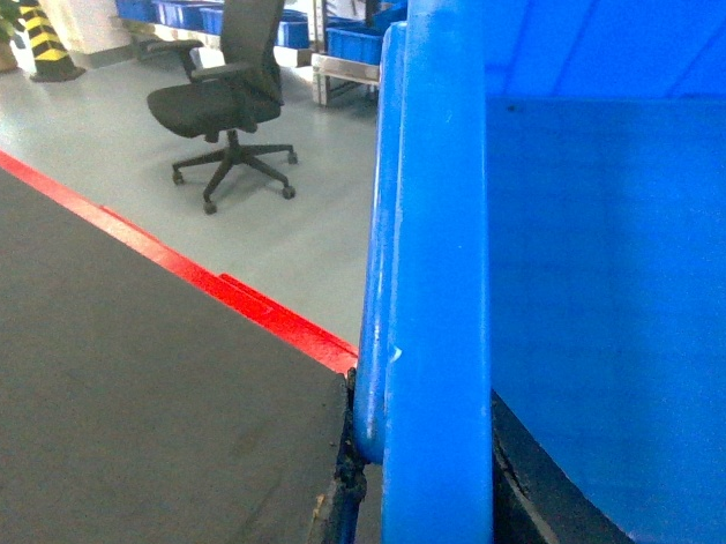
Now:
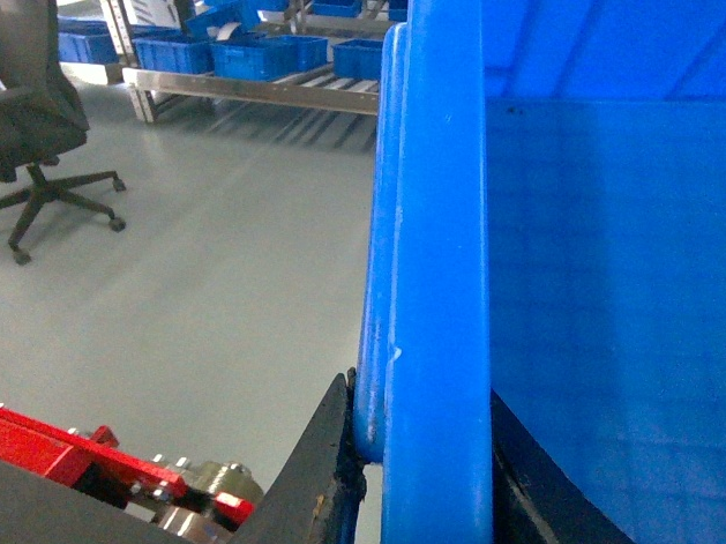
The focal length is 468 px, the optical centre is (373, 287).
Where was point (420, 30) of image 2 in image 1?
moved
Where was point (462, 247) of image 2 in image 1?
moved
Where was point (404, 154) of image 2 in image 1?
moved
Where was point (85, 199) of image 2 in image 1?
[266, 166]
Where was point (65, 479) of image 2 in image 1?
hidden
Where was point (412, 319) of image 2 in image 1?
moved
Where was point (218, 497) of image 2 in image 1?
hidden
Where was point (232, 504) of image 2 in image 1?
hidden
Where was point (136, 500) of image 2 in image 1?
hidden
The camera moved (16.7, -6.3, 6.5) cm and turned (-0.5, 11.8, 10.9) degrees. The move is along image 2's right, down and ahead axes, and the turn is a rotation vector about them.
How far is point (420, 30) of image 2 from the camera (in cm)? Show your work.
In image 1: it moved, so can't triangulate
Depth ≈ 9.7 cm
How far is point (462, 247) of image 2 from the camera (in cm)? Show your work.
In image 1: it moved, so can't triangulate
Depth ≈ 7.7 cm
